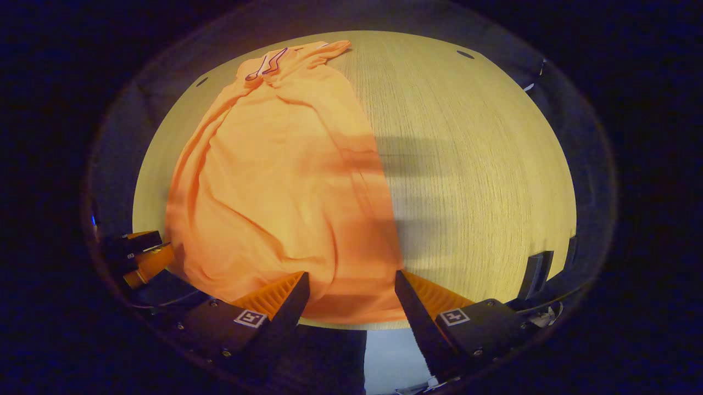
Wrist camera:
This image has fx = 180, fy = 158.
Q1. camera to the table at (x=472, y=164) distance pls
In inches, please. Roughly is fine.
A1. 6 in

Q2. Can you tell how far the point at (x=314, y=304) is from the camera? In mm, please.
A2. 137 mm

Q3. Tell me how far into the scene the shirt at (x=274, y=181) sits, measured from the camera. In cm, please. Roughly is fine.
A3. 16 cm

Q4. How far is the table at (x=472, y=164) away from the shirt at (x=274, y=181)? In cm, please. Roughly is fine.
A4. 20 cm

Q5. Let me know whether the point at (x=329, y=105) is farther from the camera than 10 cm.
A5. yes

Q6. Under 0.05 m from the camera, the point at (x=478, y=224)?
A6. no

